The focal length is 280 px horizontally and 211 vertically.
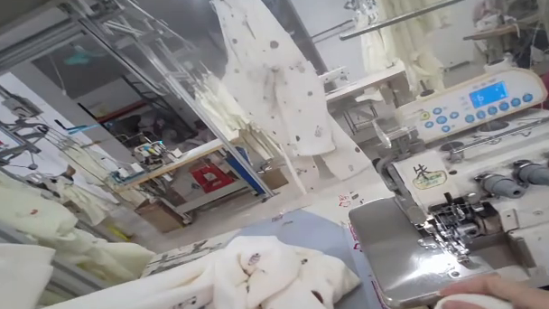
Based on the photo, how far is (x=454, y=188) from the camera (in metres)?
0.264

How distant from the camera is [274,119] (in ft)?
3.807

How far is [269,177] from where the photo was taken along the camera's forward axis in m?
2.670

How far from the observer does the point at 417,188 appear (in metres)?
0.270

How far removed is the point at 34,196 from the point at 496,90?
0.970 meters

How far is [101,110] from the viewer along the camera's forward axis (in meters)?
8.574

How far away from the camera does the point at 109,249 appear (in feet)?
2.704

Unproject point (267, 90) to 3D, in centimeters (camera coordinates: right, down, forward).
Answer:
(-1.7, -29.2, 105.0)

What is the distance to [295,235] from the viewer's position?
2.126 feet

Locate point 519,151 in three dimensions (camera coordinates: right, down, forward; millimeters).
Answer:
(241, -4, 256)

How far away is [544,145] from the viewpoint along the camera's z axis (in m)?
0.250

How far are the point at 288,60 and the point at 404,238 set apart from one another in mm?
877

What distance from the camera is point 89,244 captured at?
776mm

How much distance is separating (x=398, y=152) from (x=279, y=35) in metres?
0.881

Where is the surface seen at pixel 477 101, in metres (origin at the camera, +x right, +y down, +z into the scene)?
(0.231, -0.079, 0.312)

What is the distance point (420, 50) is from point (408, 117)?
1.364 meters
